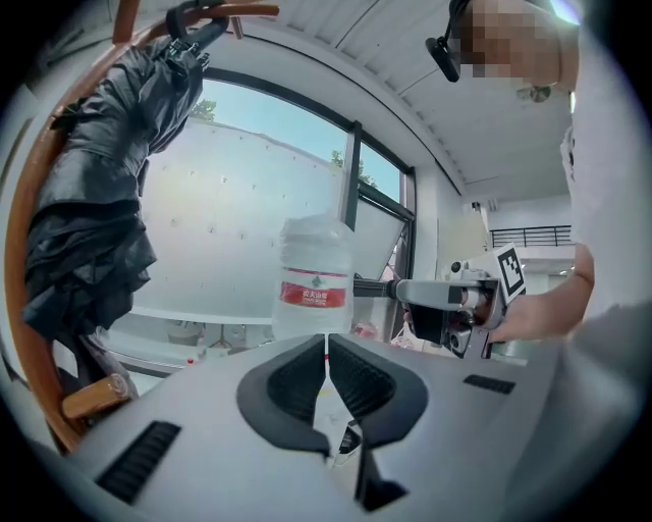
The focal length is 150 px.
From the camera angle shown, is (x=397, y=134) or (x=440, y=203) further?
(x=440, y=203)

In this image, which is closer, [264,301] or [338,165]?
[264,301]

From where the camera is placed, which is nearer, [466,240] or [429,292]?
[429,292]

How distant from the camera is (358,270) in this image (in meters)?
1.371

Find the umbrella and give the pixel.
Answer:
[96,194]

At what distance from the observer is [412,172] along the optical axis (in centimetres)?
162.7

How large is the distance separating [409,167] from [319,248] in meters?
1.986

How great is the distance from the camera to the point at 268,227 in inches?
35.36

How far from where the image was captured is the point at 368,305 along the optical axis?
61.79 inches

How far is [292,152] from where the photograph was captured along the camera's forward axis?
3.157 feet

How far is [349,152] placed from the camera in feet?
3.853

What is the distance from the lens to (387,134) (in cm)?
124.9

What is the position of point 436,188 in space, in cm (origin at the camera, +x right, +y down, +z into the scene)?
(121.3, -78.8, 139.5)

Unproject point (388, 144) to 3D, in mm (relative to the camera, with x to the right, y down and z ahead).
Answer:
(674, -1255, 1374)

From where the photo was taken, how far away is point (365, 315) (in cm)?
157.7

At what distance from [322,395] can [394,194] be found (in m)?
1.853

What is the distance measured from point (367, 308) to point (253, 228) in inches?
52.42

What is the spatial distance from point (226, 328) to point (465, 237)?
2.058 m
